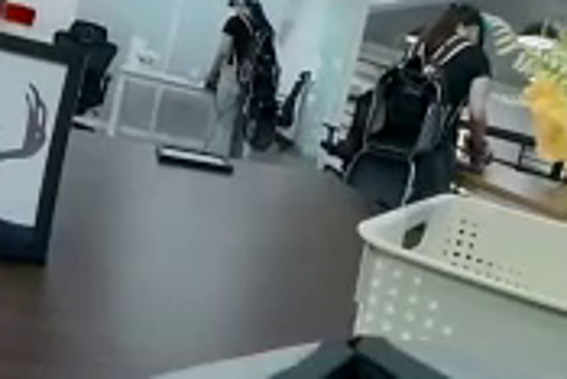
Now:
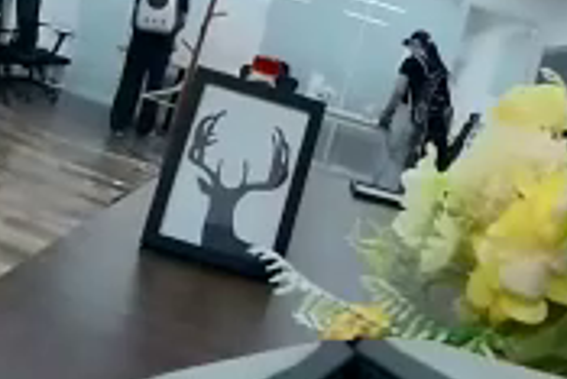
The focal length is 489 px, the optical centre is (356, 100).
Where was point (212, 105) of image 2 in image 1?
out of view
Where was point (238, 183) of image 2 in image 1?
out of view
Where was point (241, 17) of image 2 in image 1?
out of view
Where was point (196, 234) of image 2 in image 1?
out of view
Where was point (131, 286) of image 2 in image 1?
out of view
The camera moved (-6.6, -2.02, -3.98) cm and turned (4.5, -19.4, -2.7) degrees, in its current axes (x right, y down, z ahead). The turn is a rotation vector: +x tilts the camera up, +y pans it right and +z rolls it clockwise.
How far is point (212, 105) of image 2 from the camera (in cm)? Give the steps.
In image 1: out of view, so can't triangulate
Depth ≈ 53.4 cm
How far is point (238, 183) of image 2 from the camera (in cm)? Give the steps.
In image 1: out of view, so can't triangulate
Depth ≈ 52.0 cm
